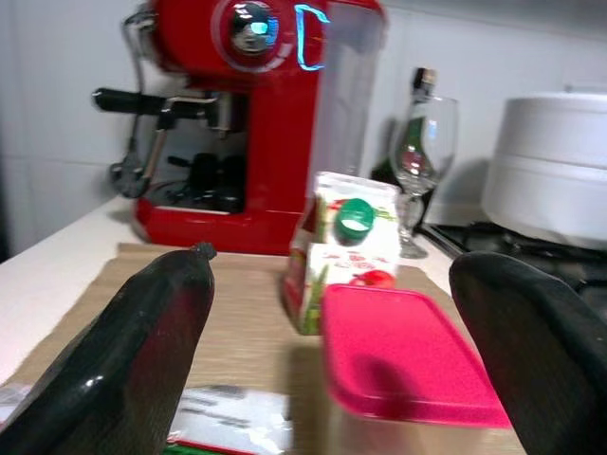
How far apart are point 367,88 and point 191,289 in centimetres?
41.8

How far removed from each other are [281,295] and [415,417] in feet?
0.690

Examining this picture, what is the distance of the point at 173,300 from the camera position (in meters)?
0.072

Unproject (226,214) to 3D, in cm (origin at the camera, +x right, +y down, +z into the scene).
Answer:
(-9.0, -1.5, 42.5)

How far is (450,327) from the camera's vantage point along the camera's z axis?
0.584 ft

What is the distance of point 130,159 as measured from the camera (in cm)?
43.5

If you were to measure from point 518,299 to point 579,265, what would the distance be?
1.560 ft

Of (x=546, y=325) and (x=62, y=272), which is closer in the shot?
(x=546, y=325)

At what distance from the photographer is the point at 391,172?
54.3cm

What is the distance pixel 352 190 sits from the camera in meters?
0.281

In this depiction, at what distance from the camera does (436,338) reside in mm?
168

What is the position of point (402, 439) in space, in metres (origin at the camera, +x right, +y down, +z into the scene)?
(0.033, 0.074, 0.134)

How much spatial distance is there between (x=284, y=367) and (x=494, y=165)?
0.420 metres

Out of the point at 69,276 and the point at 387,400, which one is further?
the point at 69,276

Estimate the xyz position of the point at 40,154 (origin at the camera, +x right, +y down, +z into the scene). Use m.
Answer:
(-0.390, -0.107, 0.559)

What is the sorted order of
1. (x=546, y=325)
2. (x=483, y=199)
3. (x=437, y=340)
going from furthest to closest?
(x=483, y=199) → (x=437, y=340) → (x=546, y=325)

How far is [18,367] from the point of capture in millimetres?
207

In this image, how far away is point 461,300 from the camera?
9.7cm

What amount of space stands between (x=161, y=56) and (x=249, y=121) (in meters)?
0.106

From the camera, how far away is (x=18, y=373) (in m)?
0.201

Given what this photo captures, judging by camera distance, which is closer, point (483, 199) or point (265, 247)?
point (265, 247)

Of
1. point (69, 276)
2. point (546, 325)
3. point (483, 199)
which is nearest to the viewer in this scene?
point (546, 325)

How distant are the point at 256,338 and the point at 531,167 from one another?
1.292 ft
